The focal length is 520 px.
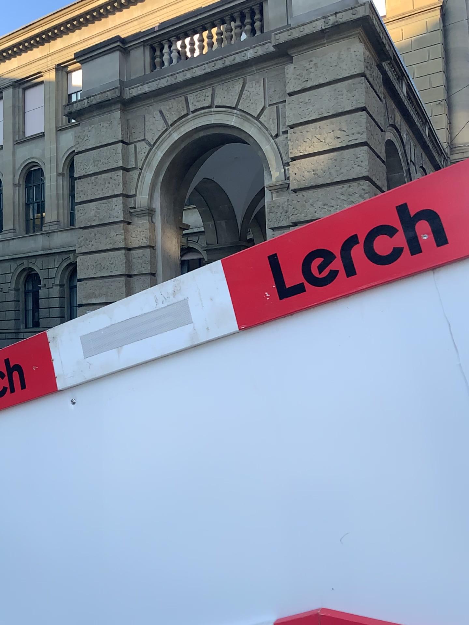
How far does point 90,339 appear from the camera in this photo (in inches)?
45.7

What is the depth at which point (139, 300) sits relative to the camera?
1121 millimetres

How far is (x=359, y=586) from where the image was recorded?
2.90ft

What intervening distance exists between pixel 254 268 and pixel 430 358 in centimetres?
35

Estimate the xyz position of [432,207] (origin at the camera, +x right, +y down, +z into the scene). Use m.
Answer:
(0.32, -0.16, 0.84)

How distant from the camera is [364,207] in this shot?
0.90m

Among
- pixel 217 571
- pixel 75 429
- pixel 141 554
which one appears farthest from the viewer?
pixel 75 429

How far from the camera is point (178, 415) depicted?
1081 mm

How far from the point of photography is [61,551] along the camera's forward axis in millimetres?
1230

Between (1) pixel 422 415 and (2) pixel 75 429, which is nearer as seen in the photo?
(1) pixel 422 415

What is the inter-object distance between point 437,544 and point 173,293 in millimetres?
652

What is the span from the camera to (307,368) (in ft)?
3.11

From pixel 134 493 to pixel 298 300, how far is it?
563 mm

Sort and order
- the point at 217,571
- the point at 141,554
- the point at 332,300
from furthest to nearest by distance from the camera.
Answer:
the point at 141,554
the point at 217,571
the point at 332,300

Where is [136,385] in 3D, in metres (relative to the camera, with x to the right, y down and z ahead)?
(-0.21, 0.18, 1.14)

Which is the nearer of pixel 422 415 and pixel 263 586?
pixel 422 415

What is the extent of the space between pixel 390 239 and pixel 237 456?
19.6 inches

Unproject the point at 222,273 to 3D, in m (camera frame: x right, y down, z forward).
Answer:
(-0.02, -0.06, 1.03)

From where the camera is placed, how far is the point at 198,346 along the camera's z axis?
1068mm

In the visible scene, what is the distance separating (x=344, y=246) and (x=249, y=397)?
1.11 ft

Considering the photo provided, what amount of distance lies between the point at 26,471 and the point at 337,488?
0.80 meters

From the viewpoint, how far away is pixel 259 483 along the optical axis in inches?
38.7

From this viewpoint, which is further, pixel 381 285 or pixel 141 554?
pixel 141 554
